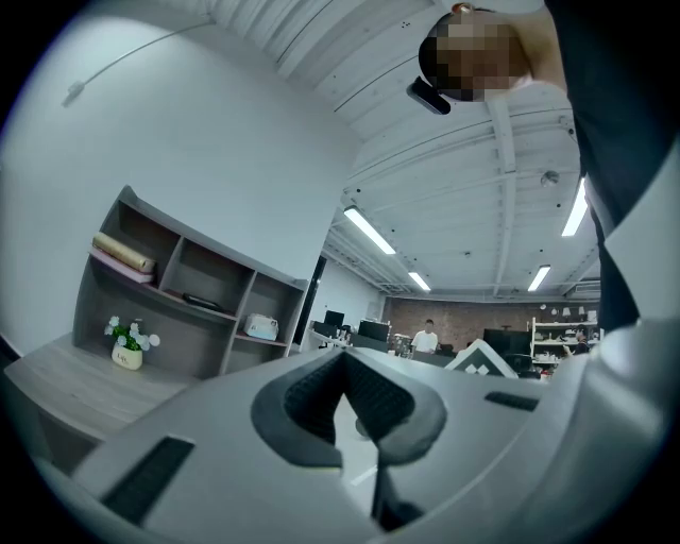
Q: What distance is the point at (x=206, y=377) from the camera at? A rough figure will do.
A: 0.5 meters
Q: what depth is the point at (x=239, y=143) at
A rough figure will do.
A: 0.6 meters
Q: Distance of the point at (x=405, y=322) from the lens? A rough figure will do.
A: 5.3 meters
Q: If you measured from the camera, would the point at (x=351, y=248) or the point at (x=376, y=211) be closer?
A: The point at (x=376, y=211)
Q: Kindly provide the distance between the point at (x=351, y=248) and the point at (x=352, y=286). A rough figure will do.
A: 1.8 meters
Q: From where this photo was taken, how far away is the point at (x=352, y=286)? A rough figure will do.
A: 5.1 meters
